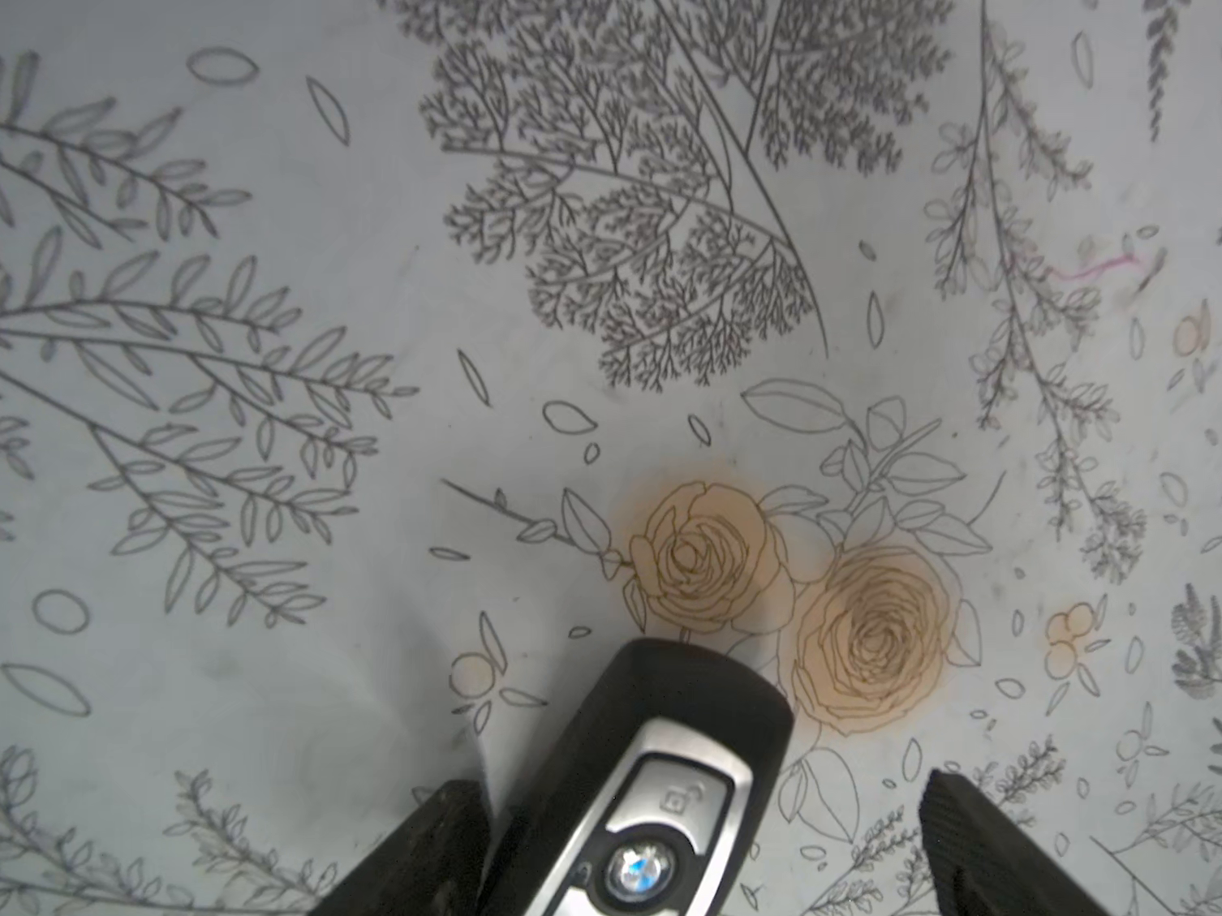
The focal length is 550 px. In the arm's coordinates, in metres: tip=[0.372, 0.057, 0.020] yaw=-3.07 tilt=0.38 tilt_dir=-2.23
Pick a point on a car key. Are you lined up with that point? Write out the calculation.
Car key: at (647, 842)
Going straight down, the gripper lands at: (694, 800)
Error right in the picture ≈ -0.010 m
Error up in the picture ≈ 0.003 m
Picture right, in the arm's axes = (cos(yaw), sin(yaw)) = (cos(-3.07), sin(-3.07)) = (-0.997, -0.072)
Picture up, in the arm's axes = (-sin(yaw), cos(yaw)) = (0.072, -0.997)
Move = error right * picture right + error up * picture up = -0.010 * (-0.997, -0.072) + 0.003 * (0.072, -0.997) = (0.010, -0.002) m
New position = tip + move = (0.372, 0.057) + (0.010, -0.002) = (0.382, 0.055) m
Length of the move = sqrt(0.010^2 + (-0.002)^2) = 0.010 m
Lined up (within 0.02 m)? 0.010 < 0.02, so yes
